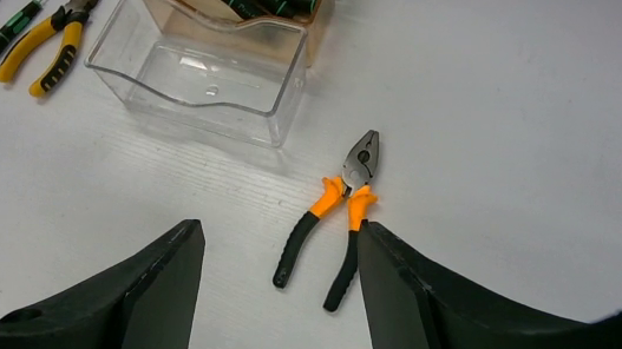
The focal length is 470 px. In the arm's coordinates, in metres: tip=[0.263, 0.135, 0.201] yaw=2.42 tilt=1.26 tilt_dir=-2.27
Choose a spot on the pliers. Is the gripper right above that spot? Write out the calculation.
Pliers: pixel (351, 185)
Spot straight below the gripper: (307, 305)
Offset right in the image ≈ 0.036 m
Offset up in the image ≈ 0.088 m
Image right, in the arm's axes = (cos(yaw), sin(yaw)) = (cos(2.42), sin(2.42)) = (-0.751, 0.661)
Image up, in the arm's axes = (-sin(yaw), cos(yaw)) = (-0.661, -0.751)
Move = offset right × image right + offset up × image up = 0.036 × (-0.751, 0.661) + 0.088 × (-0.661, -0.751) = (-0.085, -0.042) m
Goal = tip + move = (0.263, 0.135) + (-0.085, -0.042) = (0.178, 0.093) m
Distance to move = √((-0.085)² + (-0.042)²) = 0.095 m
Lined up (within 0.02 m)? 0.095 ≥ 0.02, so no
